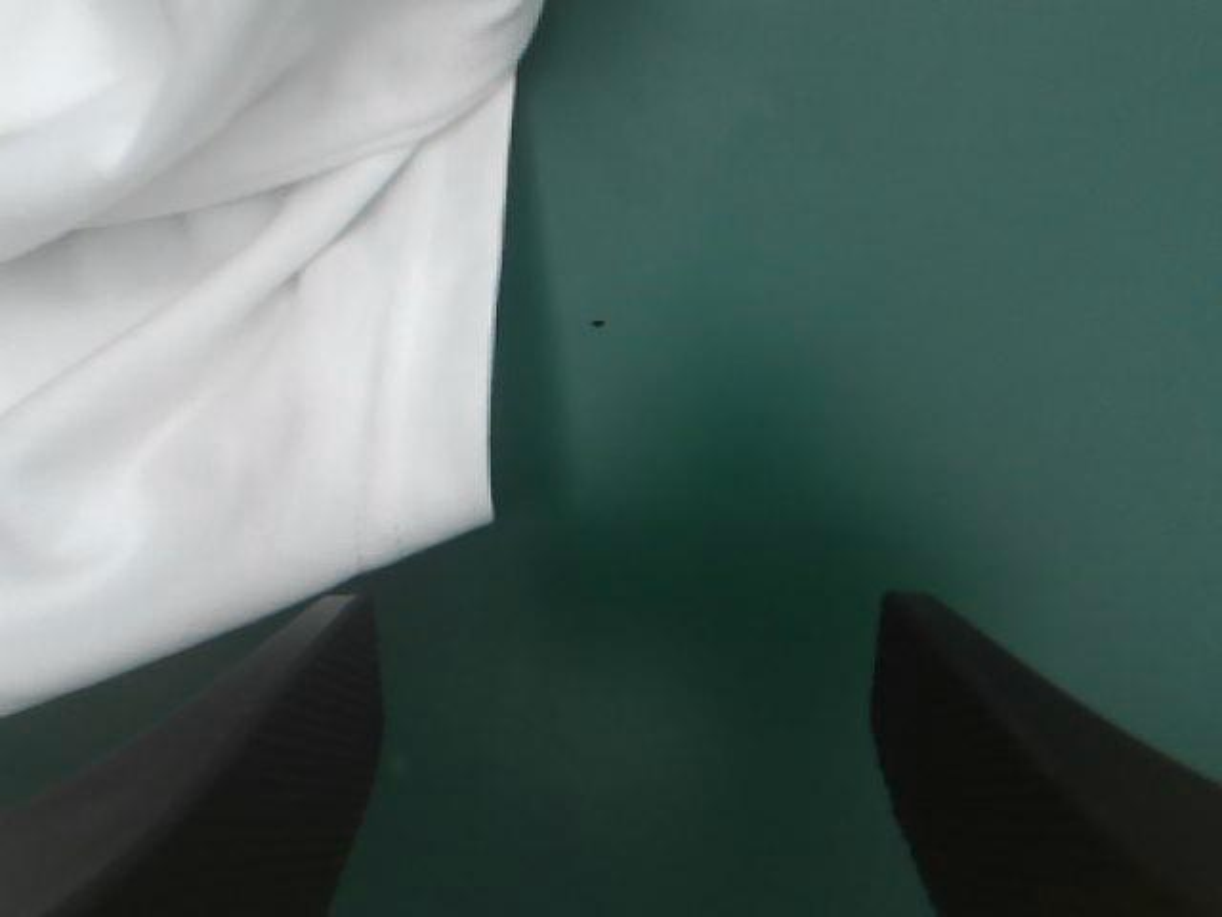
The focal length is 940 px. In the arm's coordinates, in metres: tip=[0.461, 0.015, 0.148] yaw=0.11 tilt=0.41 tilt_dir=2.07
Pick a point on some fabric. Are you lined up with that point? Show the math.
Fabric: pixel (252, 191)
Going straight down, the gripper lands at: (666, 585)
Gap right in the picture: about -0.081 m
Gap up in the picture: about 0.075 m
Picture right, in the arm's axes = (cos(yaw), sin(yaw)) = (cos(0.11), sin(0.11)) = (0.994, 0.110)
Picture up, in the arm's axes = (-sin(yaw), cos(yaw)) = (-0.110, 0.994)
Move = gap right * picture right + gap up * picture up = -0.081 * (0.994, 0.110) + 0.075 * (-0.110, 0.994) = (-0.089, 0.066) m
New position = tip + move = (0.461, 0.015) + (-0.089, 0.066) = (0.372, 0.081) m
Length of the move = sqrt((-0.089)^2 + 0.066^2) = 0.111 m
Lined up (within 0.02 m)? 0.111 >= 0.02, so no
